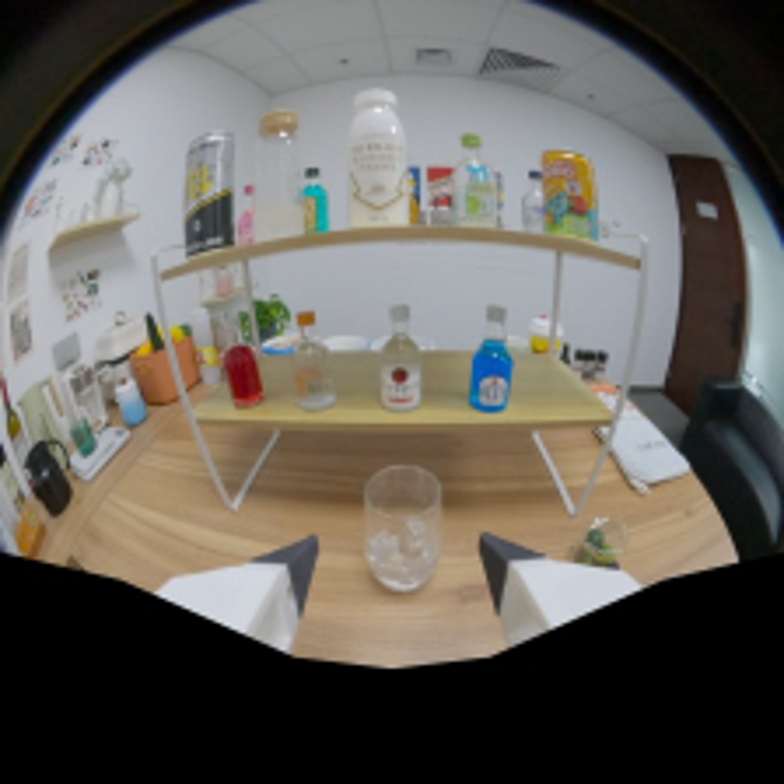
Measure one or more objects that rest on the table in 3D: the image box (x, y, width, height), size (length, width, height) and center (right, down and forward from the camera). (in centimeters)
- clear drinking glass: [364, 466, 77, 126], [6.6, 6.4, 13.5], [1.0, 14.0, 26.0] cm

